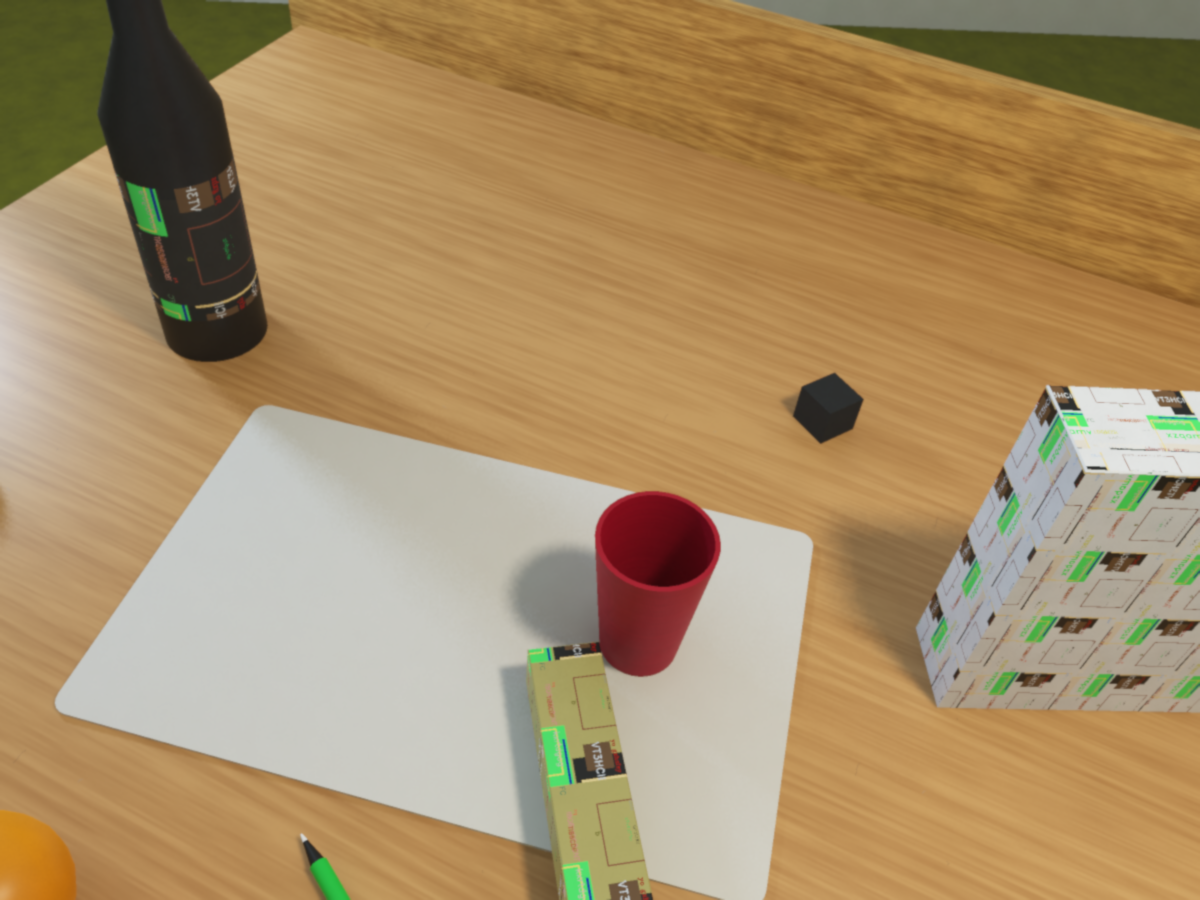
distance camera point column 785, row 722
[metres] Approximately 0.607 metres.
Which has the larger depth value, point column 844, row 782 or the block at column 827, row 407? The block at column 827, row 407.
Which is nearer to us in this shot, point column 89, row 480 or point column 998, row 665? Point column 998, row 665.
